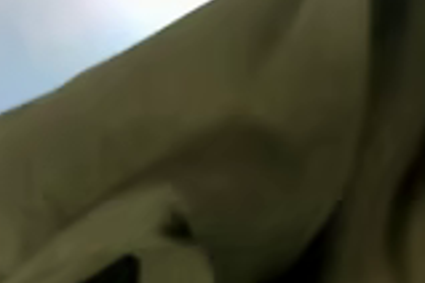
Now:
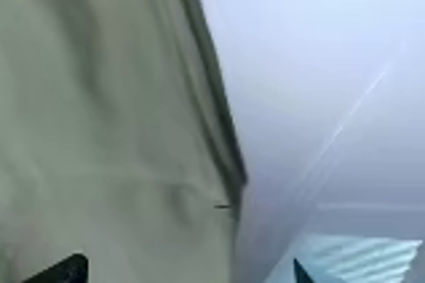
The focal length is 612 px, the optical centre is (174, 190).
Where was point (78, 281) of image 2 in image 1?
on the gripper
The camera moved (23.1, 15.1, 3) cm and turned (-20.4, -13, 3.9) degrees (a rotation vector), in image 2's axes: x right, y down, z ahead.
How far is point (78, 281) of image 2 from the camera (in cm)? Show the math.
In image 1: it moves with the camera, so can't triangulate
Depth by eye ~ 18.7 cm
